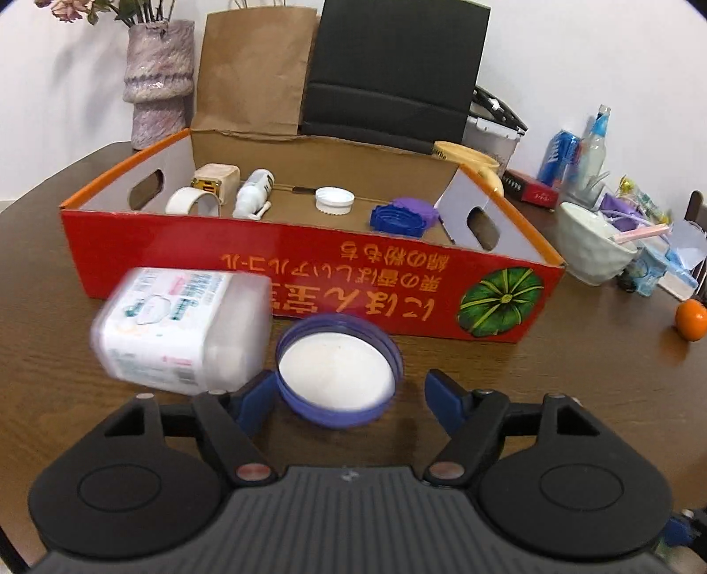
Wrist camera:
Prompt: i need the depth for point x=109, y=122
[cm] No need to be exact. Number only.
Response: 51

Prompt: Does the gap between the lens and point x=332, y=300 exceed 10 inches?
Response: No.

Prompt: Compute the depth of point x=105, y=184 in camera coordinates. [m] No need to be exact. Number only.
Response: 0.18

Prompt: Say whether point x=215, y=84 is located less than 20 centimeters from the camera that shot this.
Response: No.

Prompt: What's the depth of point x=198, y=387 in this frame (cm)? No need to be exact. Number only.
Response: 13

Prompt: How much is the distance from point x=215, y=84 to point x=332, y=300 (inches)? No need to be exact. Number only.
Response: 20

